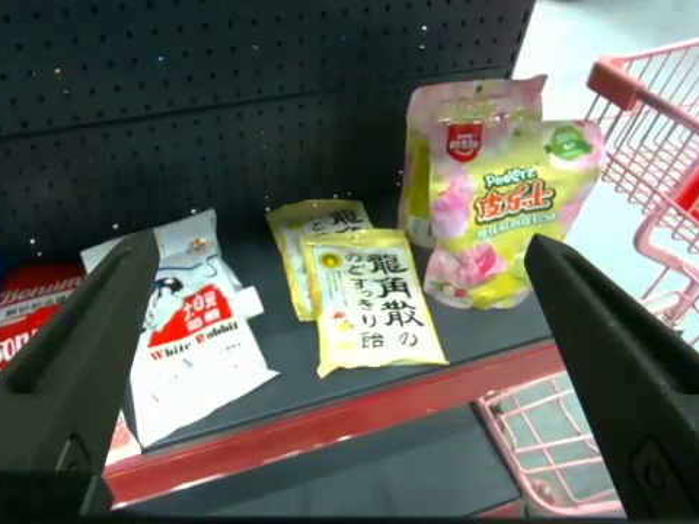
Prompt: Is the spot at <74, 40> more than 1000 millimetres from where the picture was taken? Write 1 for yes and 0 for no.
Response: 0

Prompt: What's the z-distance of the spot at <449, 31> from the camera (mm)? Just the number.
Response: 574

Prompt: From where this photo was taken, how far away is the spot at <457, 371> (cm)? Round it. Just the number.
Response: 51

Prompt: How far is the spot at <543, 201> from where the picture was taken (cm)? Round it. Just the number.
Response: 50

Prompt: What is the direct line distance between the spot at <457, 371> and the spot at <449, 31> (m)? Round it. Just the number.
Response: 0.39

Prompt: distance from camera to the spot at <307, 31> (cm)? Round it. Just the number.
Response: 51

